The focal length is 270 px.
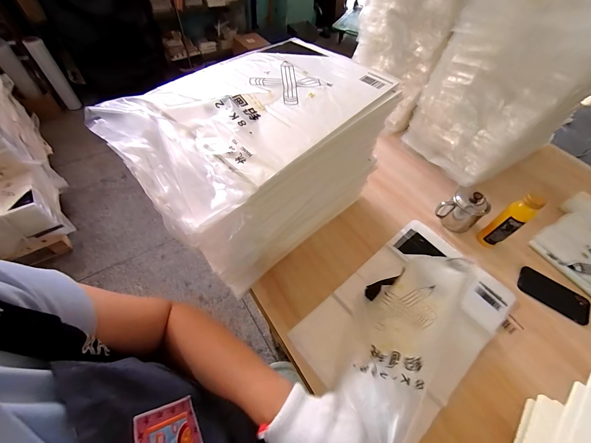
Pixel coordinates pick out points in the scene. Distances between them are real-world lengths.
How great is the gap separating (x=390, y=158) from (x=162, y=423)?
0.901 m

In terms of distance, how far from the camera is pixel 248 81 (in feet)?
1.542

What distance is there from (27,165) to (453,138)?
1748mm

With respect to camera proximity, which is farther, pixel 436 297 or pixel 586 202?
pixel 586 202

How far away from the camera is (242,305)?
1.356m

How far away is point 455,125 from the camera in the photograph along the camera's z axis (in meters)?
0.747

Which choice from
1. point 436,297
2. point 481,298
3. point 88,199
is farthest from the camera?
point 88,199

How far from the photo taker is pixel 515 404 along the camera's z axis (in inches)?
19.81

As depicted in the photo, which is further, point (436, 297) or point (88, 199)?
point (88, 199)

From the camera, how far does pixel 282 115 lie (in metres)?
0.425

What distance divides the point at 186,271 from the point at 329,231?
3.147 feet

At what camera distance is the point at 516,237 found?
28.10 inches

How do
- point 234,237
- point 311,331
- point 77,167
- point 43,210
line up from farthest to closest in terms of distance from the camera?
1. point 77,167
2. point 43,210
3. point 311,331
4. point 234,237

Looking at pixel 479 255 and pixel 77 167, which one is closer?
pixel 479 255

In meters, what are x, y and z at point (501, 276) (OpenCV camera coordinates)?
(0.502, 0.133, 0.655)

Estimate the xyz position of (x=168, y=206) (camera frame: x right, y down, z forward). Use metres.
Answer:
(-0.167, -0.020, 0.353)

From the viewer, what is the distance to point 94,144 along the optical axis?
5.865ft

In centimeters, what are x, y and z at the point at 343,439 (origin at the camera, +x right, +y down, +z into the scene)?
(4.4, 20.0, 24.7)

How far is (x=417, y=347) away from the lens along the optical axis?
0.389m

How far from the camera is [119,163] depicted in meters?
1.731

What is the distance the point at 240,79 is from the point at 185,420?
491 millimetres

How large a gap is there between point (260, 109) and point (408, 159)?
65.3 cm

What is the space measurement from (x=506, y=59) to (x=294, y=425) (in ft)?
2.570
